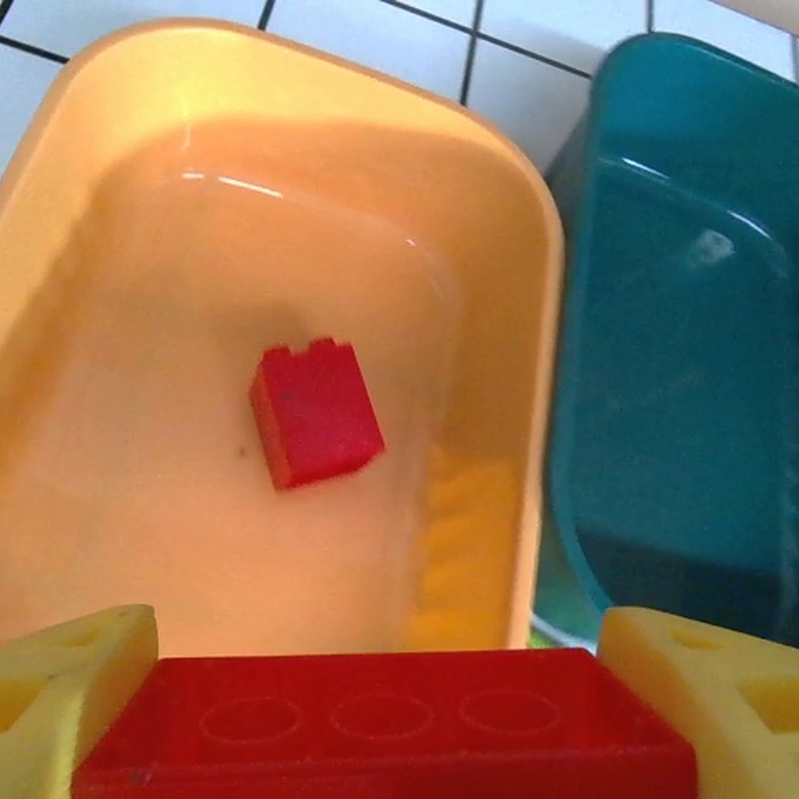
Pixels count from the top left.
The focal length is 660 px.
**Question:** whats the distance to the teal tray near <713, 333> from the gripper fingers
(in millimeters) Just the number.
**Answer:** 270

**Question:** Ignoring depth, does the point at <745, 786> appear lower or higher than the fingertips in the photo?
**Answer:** lower

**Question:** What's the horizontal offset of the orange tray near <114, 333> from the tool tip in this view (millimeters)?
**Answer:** left by 89

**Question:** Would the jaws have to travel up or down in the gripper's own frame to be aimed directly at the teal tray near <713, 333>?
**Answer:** down

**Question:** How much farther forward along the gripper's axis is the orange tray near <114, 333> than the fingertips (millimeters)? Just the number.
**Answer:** 150

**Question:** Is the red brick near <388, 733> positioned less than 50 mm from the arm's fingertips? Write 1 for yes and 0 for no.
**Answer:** 1

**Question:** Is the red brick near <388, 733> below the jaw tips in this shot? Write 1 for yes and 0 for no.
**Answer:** 1

